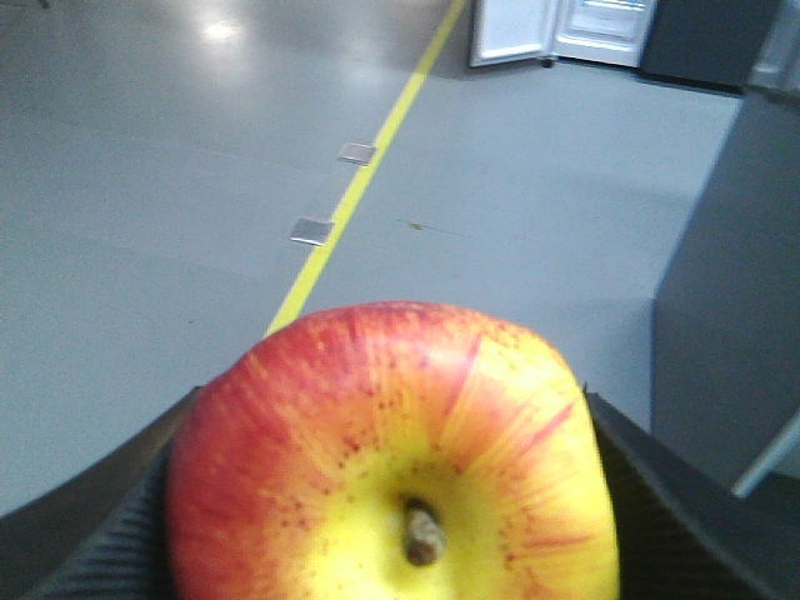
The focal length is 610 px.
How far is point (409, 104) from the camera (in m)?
2.478
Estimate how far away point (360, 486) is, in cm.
9.2
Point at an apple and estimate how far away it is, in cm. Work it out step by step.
Position in the image: (395, 450)
Endpoints: (173, 450), (596, 450)
Apparent size = 596 - 173 = 423 px
Actual size ≈ 6.5 cm
Distance from the camera = focal length * actual size / apparent size = 610 * 6.5 / 423 = 9.4 cm
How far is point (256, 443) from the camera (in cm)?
9.0
